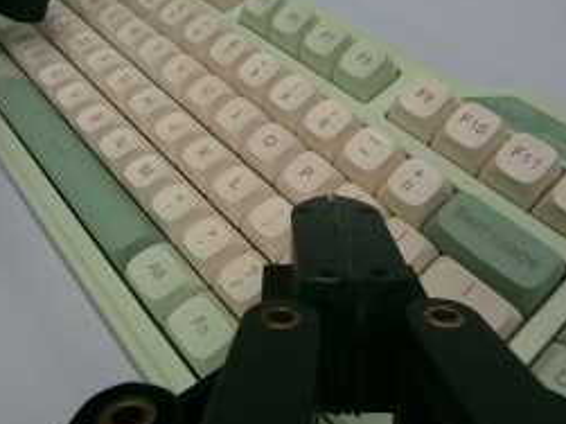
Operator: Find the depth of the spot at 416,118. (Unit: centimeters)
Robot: Maybe 15.9 centimeters.
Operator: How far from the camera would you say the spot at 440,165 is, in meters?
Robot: Approximately 0.154 meters.
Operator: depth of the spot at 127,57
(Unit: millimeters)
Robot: I'd say 214 millimeters.
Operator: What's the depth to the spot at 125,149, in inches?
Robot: The camera is 6.9 inches from the spot at 125,149.
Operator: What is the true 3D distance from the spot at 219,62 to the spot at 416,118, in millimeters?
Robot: They're about 81 millimeters apart.
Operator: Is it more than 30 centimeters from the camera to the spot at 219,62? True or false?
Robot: false
